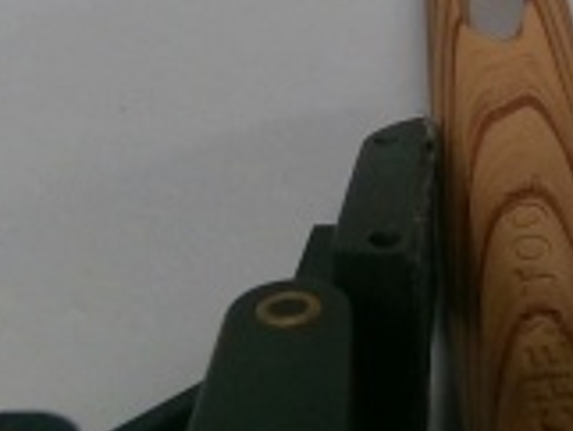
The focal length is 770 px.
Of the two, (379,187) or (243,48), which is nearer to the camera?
(379,187)

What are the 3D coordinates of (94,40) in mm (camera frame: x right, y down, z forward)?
(-27, -25, 117)

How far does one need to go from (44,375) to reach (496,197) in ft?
0.211

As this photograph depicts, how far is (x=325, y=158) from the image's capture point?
10.9 cm

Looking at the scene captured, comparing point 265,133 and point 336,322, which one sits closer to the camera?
point 336,322

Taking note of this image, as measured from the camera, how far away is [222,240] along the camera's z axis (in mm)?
110

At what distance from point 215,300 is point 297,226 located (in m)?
0.015

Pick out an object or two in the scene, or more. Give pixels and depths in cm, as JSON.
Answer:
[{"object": "wooden utensil handle", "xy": [532, 247], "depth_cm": 8.1}]

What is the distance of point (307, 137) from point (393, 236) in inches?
1.58

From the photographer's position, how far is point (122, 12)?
0.384 ft

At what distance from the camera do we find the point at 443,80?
90mm

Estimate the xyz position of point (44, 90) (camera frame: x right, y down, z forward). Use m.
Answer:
(-0.033, -0.018, 0.117)

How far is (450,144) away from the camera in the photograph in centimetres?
8.8

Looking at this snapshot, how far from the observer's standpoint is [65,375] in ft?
0.363

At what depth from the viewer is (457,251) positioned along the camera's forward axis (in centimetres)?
8.7

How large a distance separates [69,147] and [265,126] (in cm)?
2.7

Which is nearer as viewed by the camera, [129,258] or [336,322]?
[336,322]

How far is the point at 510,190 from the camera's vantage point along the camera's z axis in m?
0.083
